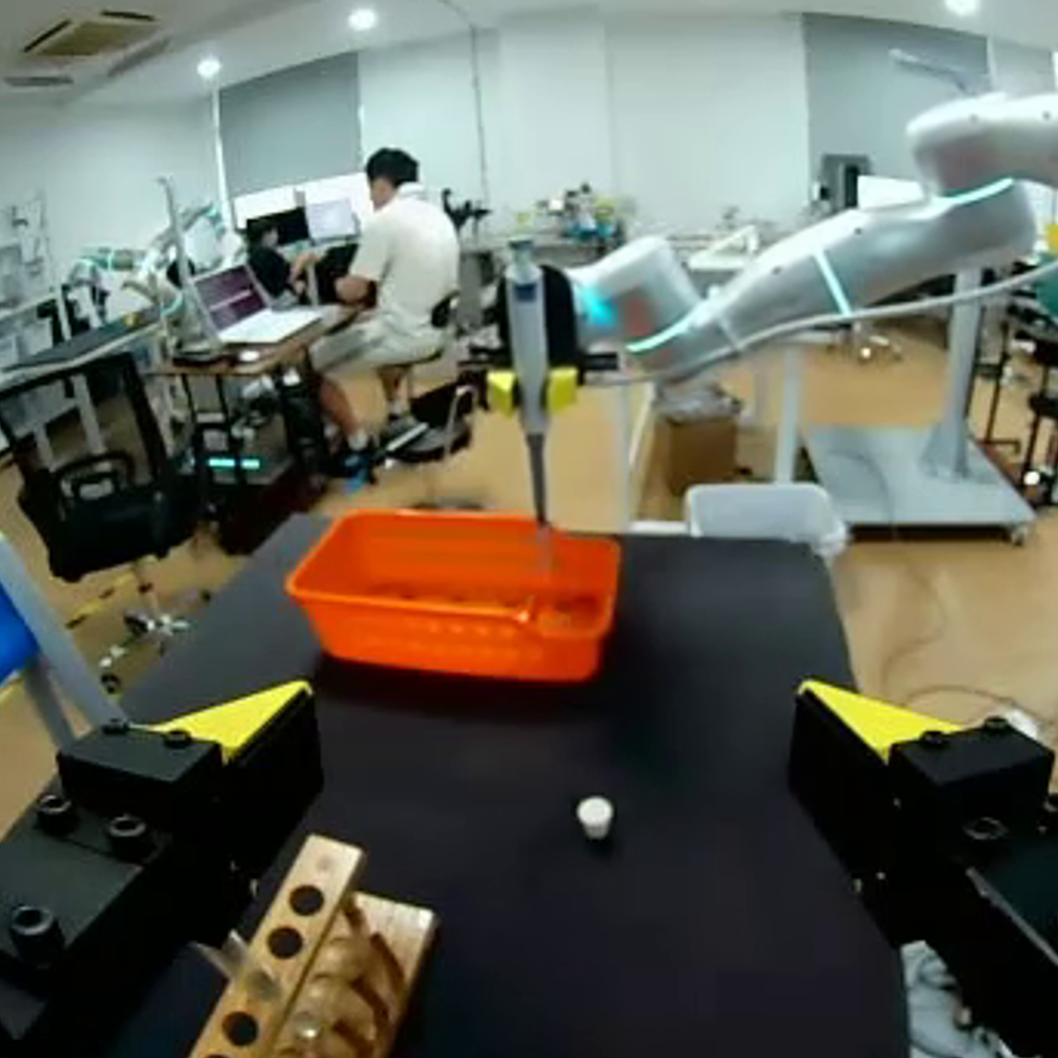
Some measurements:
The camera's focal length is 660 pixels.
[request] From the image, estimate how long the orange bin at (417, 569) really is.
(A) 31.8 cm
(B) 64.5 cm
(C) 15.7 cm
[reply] (A) 31.8 cm
